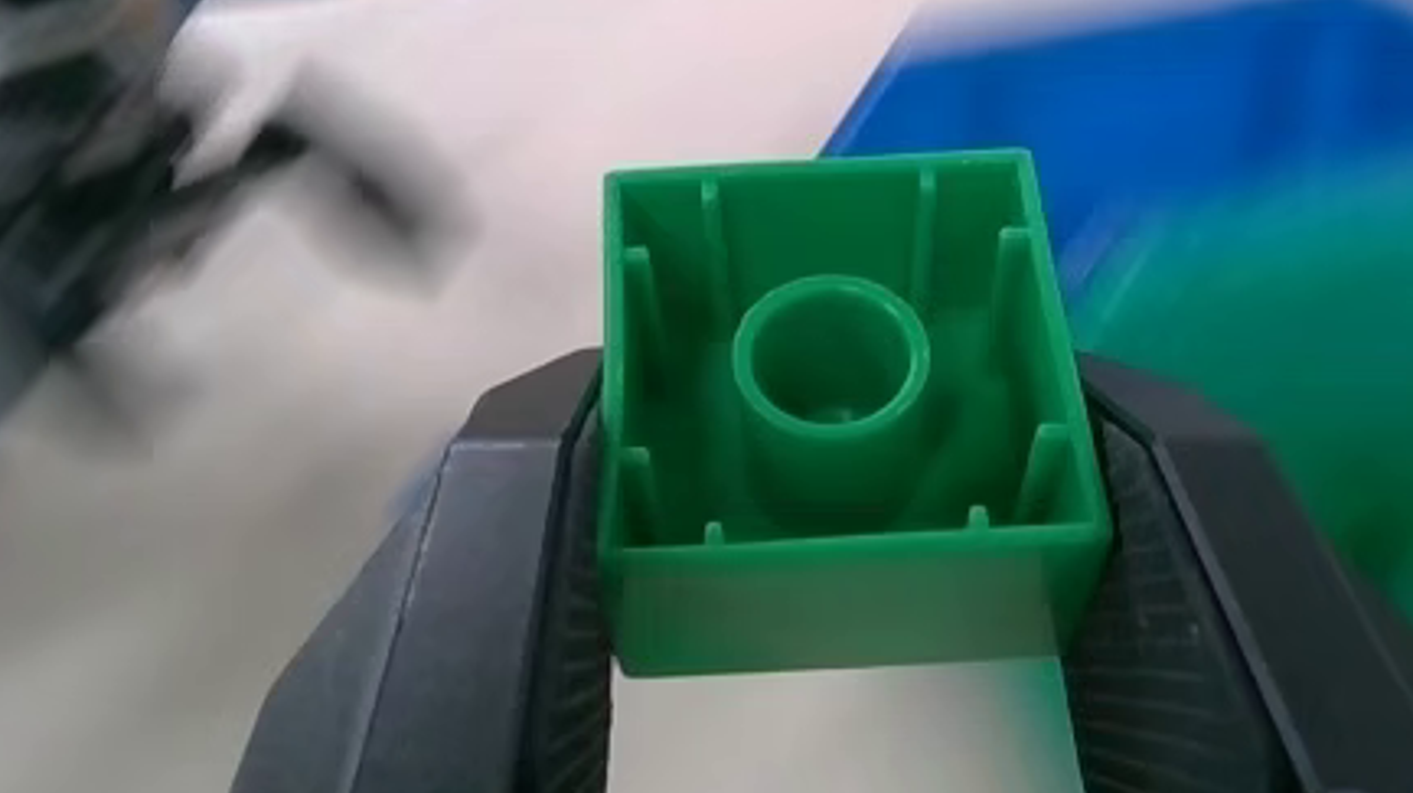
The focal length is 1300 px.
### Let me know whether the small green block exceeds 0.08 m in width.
No.

